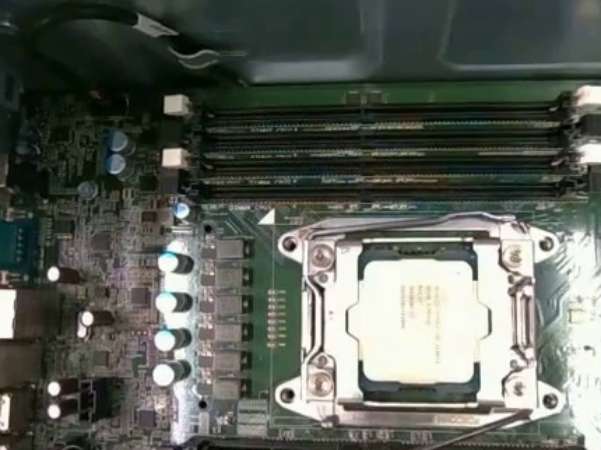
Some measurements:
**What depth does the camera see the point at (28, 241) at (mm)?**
222 mm

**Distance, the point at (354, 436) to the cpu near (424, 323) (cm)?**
4.8 cm

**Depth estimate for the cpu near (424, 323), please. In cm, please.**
19.1 cm

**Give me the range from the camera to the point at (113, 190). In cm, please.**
22.3 cm

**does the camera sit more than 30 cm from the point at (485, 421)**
no

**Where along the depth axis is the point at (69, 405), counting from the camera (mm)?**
203 mm

